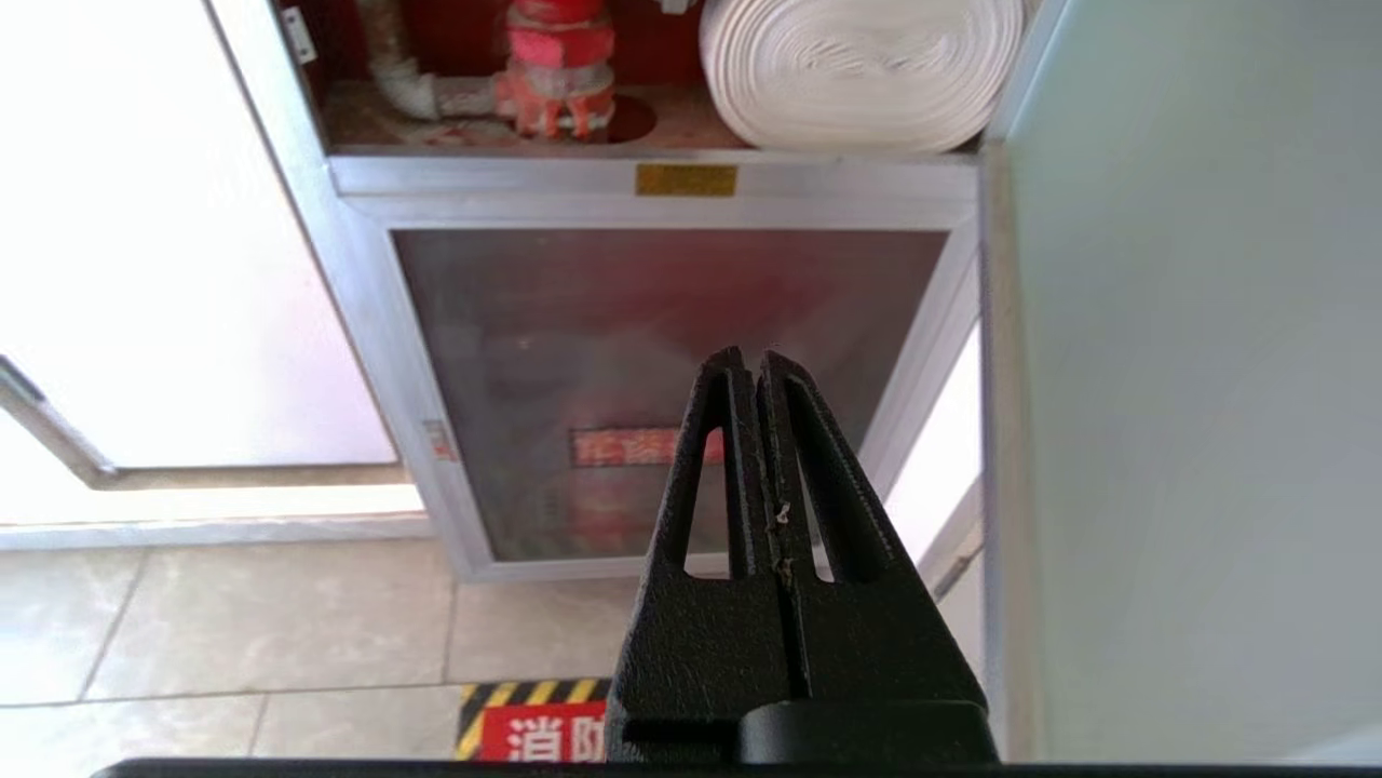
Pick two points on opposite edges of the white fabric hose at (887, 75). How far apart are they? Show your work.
Real span ≈ 26.9 cm
Edge pixels: (706, 75), (1006, 75)
Apparent span = 1006 − 706 = 300 px
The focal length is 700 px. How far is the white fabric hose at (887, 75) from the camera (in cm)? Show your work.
Distance from the camera = focal length × real span ÷ apparent span = 700 × 26.9 ÷ 300 = 62.8 cm
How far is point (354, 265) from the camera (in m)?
0.694
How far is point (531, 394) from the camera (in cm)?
86.4
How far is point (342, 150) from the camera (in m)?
0.611
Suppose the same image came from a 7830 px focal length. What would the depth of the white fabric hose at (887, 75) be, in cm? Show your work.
Distance from the camera = focal length × real span ÷ apparent span = 7830 × 26.9 ÷ 300 = 702.1 cm
